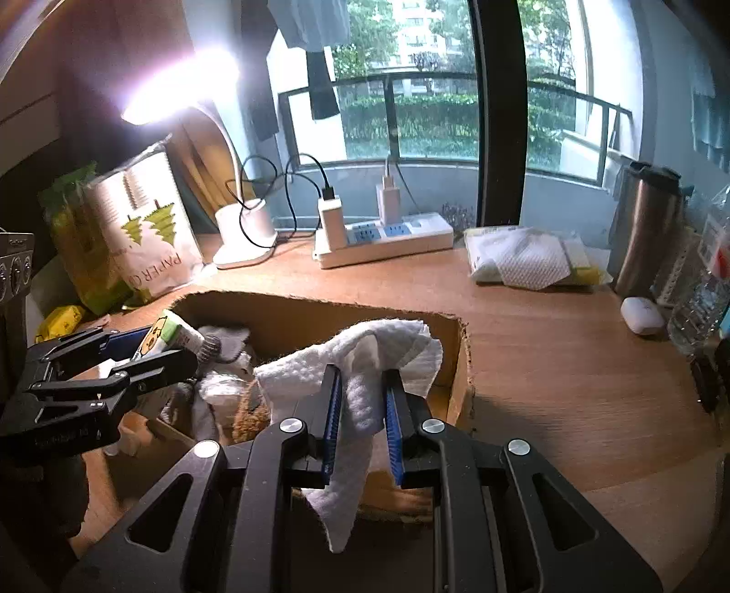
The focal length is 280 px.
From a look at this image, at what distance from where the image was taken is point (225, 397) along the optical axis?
0.184 meters

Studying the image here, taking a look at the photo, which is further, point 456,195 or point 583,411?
point 456,195

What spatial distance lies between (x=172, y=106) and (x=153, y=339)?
294 mm

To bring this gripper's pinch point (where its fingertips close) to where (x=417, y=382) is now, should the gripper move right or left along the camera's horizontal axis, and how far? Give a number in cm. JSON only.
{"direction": "right", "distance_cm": 2.4}

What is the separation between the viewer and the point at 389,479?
6.15 inches

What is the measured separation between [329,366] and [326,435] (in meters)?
0.041

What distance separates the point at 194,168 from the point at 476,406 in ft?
1.755

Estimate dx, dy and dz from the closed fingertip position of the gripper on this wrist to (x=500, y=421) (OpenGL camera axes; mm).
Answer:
(104, -57, -49)

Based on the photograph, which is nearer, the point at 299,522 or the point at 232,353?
the point at 299,522

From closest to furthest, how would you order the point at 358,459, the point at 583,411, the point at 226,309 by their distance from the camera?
the point at 358,459 < the point at 583,411 < the point at 226,309

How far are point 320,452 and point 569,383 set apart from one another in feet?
0.740

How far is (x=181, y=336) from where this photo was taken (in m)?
0.141

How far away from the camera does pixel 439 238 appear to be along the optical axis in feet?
1.201

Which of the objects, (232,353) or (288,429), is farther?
(232,353)

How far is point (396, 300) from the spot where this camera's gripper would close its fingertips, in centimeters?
18.4

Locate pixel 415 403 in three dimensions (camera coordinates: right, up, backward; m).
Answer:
(0.019, -0.037, -0.094)

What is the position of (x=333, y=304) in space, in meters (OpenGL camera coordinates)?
(-0.020, -0.005, -0.204)

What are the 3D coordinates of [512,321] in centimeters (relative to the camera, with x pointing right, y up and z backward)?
(15.4, -2.4, -25.5)

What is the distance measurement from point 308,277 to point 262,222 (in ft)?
0.460

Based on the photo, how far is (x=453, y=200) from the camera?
50.4 centimetres

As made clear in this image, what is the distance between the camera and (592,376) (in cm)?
18.3

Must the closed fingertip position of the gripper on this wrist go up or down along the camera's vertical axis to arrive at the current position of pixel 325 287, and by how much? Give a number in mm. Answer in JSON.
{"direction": "up", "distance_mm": 50}

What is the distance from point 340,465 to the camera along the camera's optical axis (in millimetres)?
98

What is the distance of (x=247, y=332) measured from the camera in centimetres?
23.5

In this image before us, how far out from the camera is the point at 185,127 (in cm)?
34.3

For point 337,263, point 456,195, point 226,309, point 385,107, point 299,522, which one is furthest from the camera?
point 456,195

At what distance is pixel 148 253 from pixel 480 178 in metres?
0.557
